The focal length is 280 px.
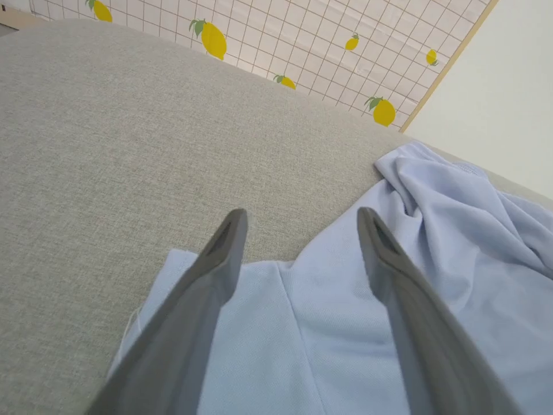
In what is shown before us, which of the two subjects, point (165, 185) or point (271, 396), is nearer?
point (271, 396)

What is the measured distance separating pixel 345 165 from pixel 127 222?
0.708ft

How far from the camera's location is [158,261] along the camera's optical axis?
0.18 metres

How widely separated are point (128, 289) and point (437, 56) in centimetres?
97.8

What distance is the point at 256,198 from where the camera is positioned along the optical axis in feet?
0.77

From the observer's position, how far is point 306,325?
0.560 feet

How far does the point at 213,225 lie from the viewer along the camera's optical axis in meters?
0.21

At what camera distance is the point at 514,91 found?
0.98 m

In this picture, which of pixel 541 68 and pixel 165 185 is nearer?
pixel 165 185

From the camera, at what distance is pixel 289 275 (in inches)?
6.98

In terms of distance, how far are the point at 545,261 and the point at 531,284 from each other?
0.03 m

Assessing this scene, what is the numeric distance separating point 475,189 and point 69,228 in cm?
33.7

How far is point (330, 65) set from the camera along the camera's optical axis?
85.4 cm

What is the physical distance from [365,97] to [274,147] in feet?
2.48

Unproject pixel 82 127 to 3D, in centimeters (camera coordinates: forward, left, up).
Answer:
(23.0, 15.8, 6.5)

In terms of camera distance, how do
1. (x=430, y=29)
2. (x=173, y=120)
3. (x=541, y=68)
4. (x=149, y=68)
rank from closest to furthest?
(x=173, y=120)
(x=149, y=68)
(x=430, y=29)
(x=541, y=68)

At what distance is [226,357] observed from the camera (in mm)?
160

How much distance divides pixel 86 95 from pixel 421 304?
310mm

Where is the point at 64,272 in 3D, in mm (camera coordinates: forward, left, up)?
(162, 120, -37)

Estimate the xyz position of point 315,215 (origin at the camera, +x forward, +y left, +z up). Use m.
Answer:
(0.242, -0.034, -0.006)

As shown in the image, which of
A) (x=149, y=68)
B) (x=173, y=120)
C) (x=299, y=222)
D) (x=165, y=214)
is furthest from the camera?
(x=149, y=68)

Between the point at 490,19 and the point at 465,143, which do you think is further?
the point at 465,143

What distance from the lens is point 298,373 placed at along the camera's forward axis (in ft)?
0.53
